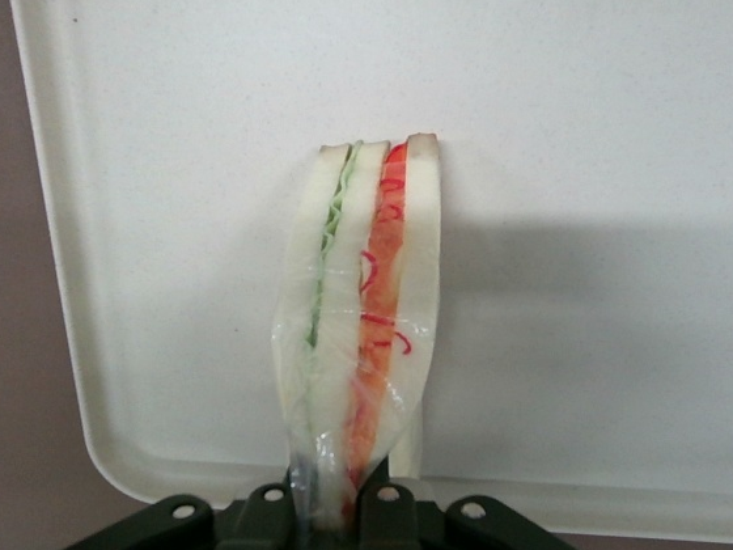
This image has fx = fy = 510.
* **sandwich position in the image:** (369, 286)
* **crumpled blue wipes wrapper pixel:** no crumpled blue wipes wrapper in view
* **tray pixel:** (615, 128)
